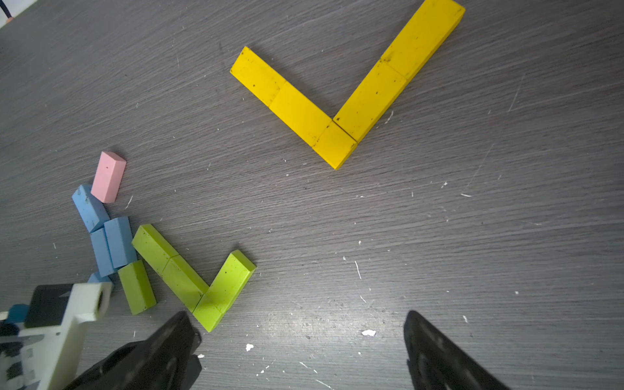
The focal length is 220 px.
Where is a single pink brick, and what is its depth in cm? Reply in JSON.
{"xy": [109, 177], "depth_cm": 30.0}
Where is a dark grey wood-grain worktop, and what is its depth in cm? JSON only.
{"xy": [473, 236], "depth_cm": 18.0}
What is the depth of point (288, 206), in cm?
23.2
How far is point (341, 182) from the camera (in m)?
0.214
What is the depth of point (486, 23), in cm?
17.4
